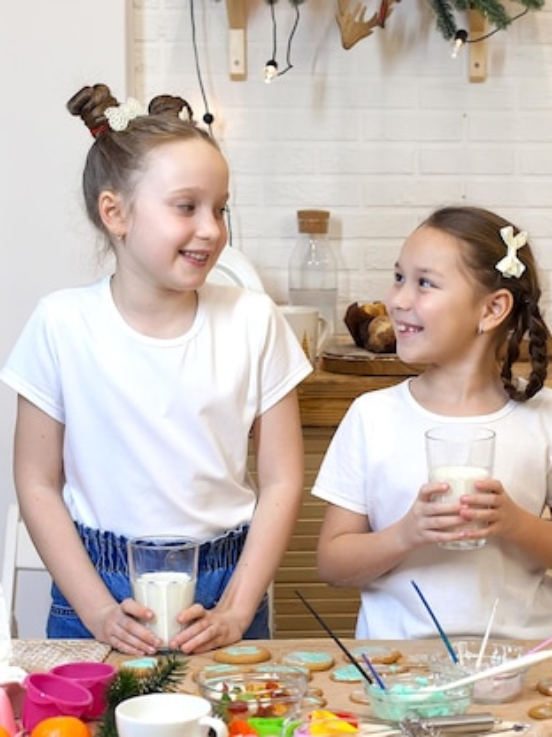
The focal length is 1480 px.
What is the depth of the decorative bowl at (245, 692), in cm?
154.0
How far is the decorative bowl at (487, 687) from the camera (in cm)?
162.6
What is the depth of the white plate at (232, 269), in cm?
340.2
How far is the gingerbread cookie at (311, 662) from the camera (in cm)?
175.0
